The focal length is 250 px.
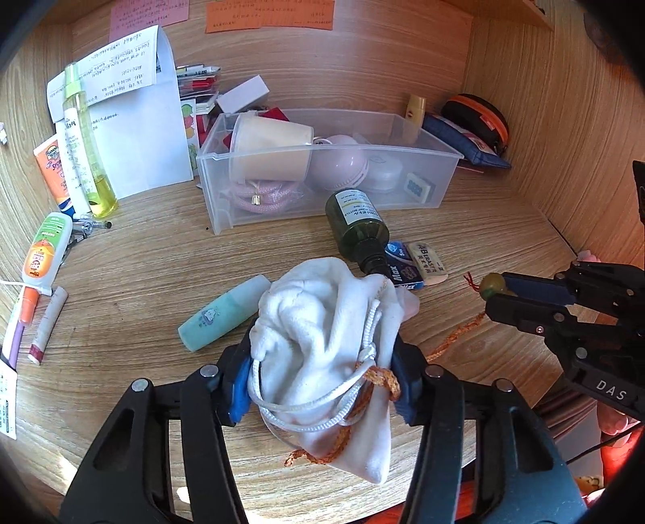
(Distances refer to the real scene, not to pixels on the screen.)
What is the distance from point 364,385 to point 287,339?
34 mm

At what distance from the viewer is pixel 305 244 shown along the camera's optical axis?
211 millimetres

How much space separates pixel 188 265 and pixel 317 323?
0.147 meters

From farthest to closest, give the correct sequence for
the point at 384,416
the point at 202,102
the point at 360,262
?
the point at 202,102
the point at 360,262
the point at 384,416

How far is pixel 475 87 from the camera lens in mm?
358

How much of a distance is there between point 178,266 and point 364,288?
161 millimetres

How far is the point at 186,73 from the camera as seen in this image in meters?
0.219

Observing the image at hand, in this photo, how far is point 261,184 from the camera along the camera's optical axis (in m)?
0.197

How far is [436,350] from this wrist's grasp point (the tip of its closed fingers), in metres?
0.078

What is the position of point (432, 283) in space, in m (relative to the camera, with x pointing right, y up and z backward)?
(0.087, -0.018, -0.183)

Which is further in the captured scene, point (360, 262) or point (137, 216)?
point (137, 216)

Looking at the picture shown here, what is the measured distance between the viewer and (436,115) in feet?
1.309

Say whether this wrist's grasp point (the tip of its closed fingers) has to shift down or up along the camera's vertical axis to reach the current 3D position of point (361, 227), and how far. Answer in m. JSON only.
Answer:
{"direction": "up", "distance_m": 0.058}

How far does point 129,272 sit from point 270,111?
23.0cm

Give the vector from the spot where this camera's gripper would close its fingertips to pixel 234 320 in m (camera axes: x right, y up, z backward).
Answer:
(-0.054, -0.002, -0.012)

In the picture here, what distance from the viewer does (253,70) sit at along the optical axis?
1.001 feet

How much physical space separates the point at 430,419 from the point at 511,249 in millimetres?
265

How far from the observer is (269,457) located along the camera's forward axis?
0.096 metres

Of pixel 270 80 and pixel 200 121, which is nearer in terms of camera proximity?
pixel 200 121

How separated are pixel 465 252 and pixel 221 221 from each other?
23.6 centimetres

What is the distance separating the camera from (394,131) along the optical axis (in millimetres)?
329

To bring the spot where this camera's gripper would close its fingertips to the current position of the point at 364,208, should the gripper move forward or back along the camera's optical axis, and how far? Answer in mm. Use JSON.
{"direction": "forward", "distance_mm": 51}

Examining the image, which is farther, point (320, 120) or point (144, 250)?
point (320, 120)

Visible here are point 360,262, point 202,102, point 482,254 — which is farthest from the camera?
point 202,102

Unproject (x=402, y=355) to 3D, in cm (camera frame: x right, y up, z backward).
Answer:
(3.0, -3.6, -8.6)

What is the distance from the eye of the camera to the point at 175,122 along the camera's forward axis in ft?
0.741

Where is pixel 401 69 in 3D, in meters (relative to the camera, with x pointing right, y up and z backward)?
(0.153, 0.372, -0.359)
